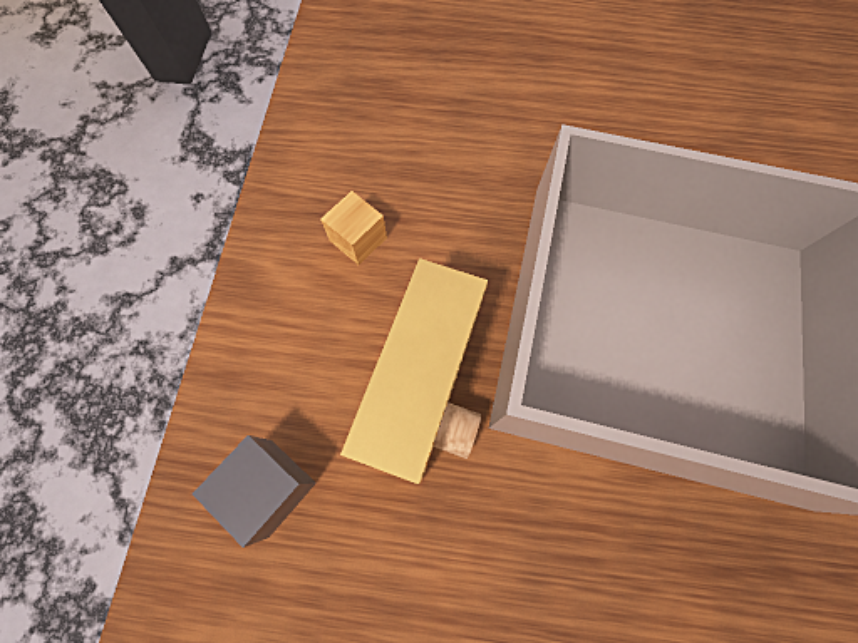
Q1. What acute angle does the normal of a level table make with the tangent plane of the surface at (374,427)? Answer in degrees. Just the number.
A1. 90

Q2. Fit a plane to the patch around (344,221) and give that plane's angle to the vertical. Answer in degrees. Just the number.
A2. 89

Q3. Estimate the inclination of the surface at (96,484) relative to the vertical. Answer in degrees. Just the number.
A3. 90

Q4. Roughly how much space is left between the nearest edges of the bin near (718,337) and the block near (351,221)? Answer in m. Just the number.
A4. 0.110

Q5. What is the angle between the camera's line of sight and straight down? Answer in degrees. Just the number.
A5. 19

